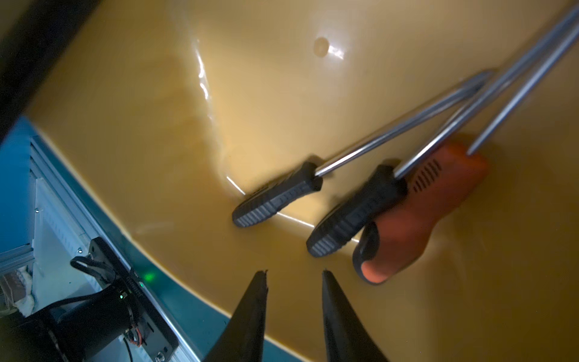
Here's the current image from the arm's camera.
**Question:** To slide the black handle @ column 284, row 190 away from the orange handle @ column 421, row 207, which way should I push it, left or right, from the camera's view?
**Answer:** left

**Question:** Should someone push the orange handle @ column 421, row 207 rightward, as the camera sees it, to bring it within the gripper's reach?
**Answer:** no

